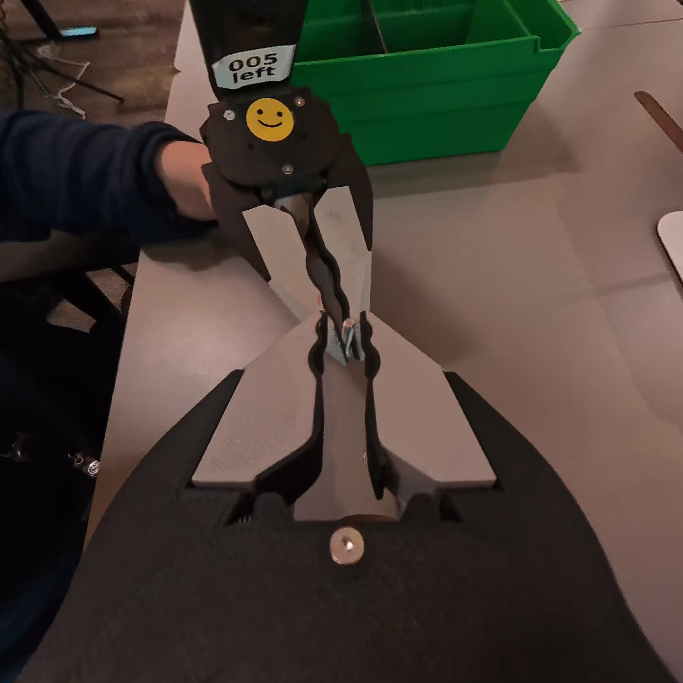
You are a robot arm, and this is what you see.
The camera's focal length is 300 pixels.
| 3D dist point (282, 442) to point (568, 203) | 37.0 cm |
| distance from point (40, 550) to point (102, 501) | 11.7 cm |
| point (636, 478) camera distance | 19.9 cm |
